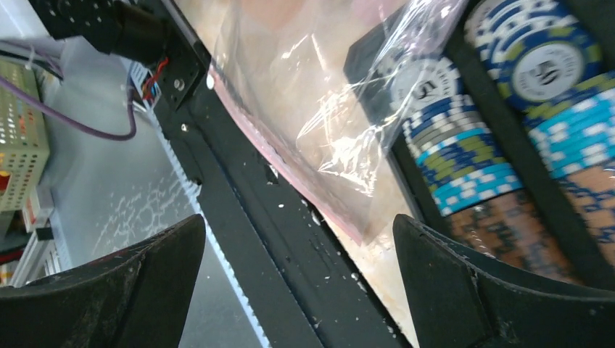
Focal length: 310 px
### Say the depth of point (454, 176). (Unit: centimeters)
15.2

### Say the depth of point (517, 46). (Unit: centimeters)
14.8

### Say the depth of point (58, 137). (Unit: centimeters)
62.3

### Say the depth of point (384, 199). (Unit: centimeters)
24.0

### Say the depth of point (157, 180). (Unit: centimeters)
41.2

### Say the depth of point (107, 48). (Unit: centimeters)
34.8

